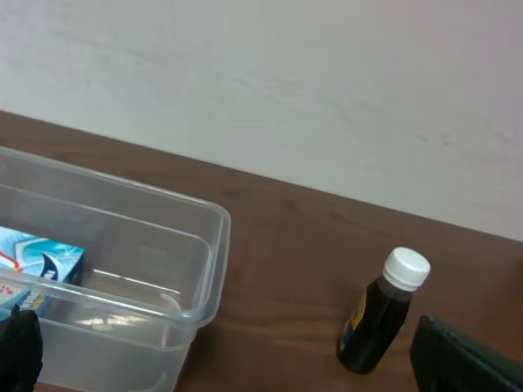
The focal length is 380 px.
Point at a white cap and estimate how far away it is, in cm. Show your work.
Position in the image: (407, 265)
Endpoints: (394, 286), (417, 252)
Size in the image = √((417 − 394)² + (286 − 252)²) = 41 px
Real size ≈ 3.2 cm
Depth = focal length × real size ÷ size in the image = 380 × 3.2 ÷ 41 = 29.7 cm
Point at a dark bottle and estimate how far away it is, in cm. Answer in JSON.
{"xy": [374, 323], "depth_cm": 29.5}
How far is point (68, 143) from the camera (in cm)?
55.1
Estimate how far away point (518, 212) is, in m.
0.631
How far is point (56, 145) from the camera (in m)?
0.538
